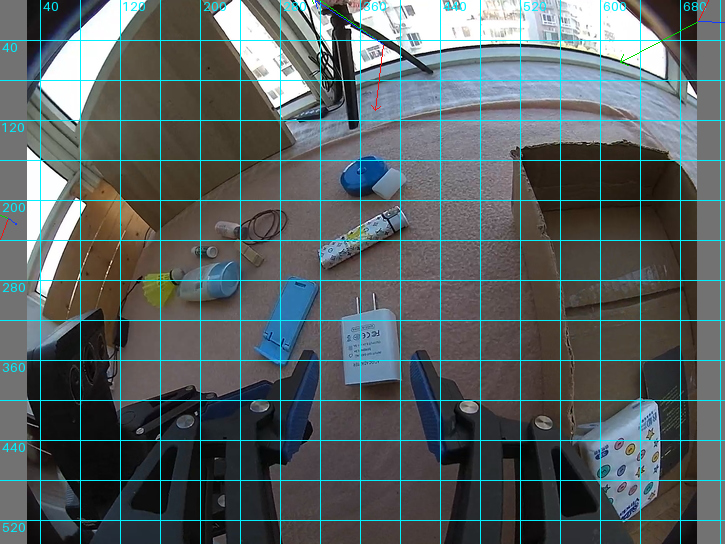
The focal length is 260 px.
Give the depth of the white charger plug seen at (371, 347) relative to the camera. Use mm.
158
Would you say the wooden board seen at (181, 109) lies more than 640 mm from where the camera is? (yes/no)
no
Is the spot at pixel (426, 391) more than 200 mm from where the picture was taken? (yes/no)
no
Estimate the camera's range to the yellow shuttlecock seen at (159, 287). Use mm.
324
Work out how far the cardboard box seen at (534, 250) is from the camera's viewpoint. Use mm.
121
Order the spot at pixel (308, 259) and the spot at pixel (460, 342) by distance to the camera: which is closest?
spot at pixel (460, 342)
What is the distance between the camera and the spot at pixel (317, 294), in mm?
220
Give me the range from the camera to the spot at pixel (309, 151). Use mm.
319
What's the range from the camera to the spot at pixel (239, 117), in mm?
316
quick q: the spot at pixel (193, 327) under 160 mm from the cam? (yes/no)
no
